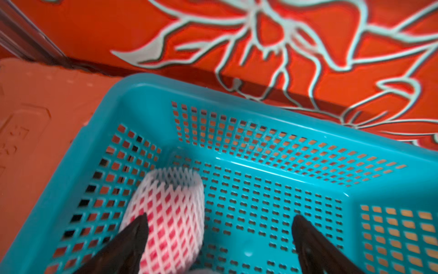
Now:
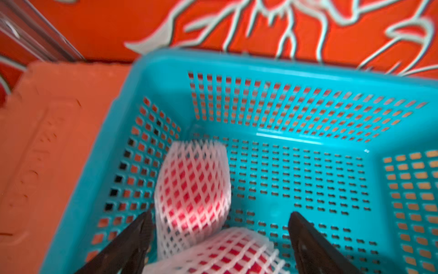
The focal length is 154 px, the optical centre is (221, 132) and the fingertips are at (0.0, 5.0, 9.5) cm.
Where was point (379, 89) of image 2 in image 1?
[364, 148]
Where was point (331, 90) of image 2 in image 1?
[317, 141]
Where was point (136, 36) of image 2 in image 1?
[123, 46]
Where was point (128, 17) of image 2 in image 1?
[115, 27]
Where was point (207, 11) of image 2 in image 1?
[200, 36]
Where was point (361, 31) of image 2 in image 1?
[353, 79]
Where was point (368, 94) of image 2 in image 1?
[353, 150]
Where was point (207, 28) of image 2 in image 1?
[200, 51]
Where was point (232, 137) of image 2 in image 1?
[215, 164]
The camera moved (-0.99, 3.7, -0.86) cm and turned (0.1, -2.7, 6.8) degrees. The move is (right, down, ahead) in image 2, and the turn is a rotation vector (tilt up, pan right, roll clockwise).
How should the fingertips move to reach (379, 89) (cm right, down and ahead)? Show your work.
Match in image 1: (364, 148)
Lens distortion: small, but non-square pixels can throw off triangulation
Depth by eye ≈ 14.9 cm
Right of the camera ≈ 15.4 cm
Down from the camera ≈ -3.9 cm
Offset = (right, down, depth) - fingertips = (15.4, -3.9, 14.9) - (0.0, 5.0, 9.5) = (15.4, -8.9, 5.4) cm
Would closing now pinch that exact spot? no
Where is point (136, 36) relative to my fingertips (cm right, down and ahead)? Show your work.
Match in image 1: (123, 46)
Lens distortion: small
Corrected for the turn = (123, 46) rotated by (-0.1, 2.7, -6.8) degrees = (124, 60)
Parallax in y = 60 - 36 = 24 px
Pixels from centre = 60 - 132 = -72 px
Depth = (focal length * move down - pixels from centre * move ahead) / parallax = (154 * 3.7 - (-72) * (-0.86)) / 24 = (569.8 - 61.92) / 24 = 507.88 / 24 = 21.2 cm
Right of the camera ≈ -11.9 cm
Down from the camera ≈ -12.4 cm
Offset = (right, down, depth) - fingertips = (-11.9, -12.4, 21.2) - (0.0, 5.0, 9.5) = (-11.9, -17.4, 11.7) cm
Would closing now pinch that exact spot? no
